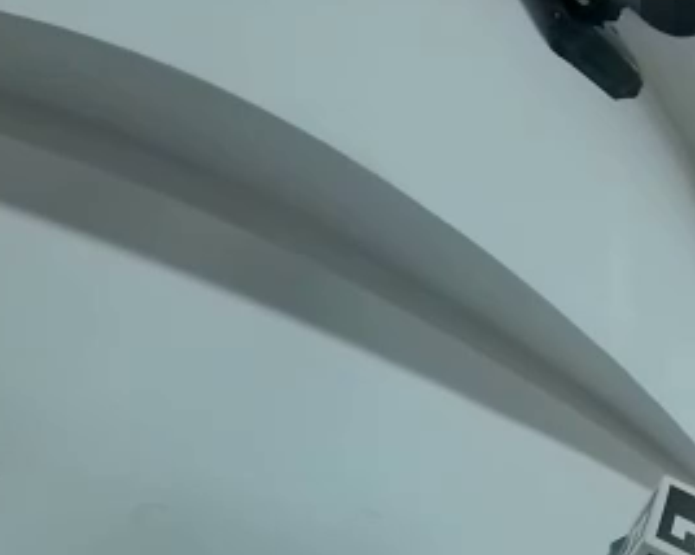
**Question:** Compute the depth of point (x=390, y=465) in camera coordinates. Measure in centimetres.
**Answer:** 56.9 cm.

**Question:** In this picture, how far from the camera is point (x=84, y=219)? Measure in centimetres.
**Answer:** Approximately 48.4 cm.

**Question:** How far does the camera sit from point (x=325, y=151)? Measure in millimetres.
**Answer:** 513 mm or so.

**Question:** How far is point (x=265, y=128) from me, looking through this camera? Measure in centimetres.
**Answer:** Maybe 50.0 cm.

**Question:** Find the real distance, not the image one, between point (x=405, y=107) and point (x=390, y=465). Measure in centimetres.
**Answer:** Best guess: 54.6 cm.

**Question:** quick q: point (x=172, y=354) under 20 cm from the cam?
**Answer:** Nope

